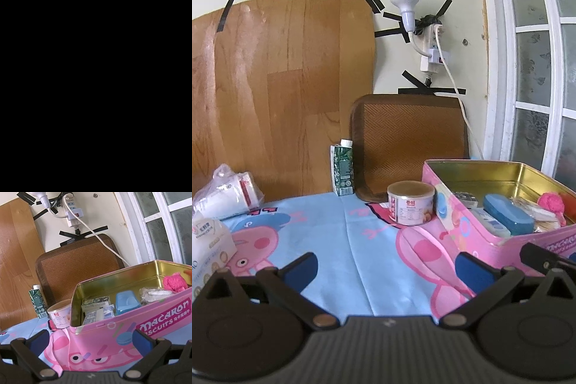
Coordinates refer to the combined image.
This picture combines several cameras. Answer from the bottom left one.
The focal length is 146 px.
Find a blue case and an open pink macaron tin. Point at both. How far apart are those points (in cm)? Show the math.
Blue case: at (126, 302), depth ≈ 29.1 cm
Open pink macaron tin: at (162, 326), depth ≈ 21.2 cm
Gap across the image ≈ 5.7 cm
Depth gap = 29.1 − 21.2 = 7.9 cm
Distance = √(gap across the image² + depth gap²) = √(5.7² + 7.9²) = 9.7 cm
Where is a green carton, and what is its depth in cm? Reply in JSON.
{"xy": [37, 301], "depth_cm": 55.0}
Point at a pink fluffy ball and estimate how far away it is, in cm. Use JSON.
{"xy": [174, 283], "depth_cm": 30.4}
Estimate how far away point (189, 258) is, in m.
0.39
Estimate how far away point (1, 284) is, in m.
0.56
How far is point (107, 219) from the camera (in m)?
0.62
